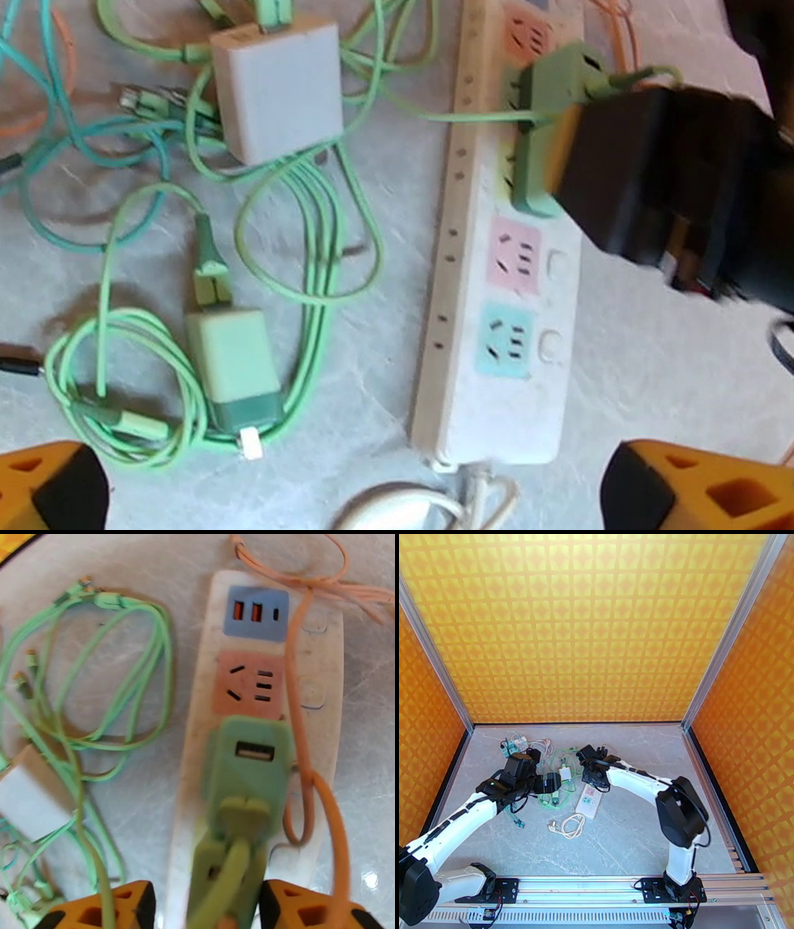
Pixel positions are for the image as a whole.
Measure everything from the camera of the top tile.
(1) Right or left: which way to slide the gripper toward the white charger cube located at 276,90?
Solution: left
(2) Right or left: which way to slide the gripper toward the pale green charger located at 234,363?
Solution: left
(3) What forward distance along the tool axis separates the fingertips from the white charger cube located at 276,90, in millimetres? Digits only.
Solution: 163
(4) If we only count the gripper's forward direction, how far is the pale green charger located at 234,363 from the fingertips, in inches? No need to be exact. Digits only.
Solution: 4
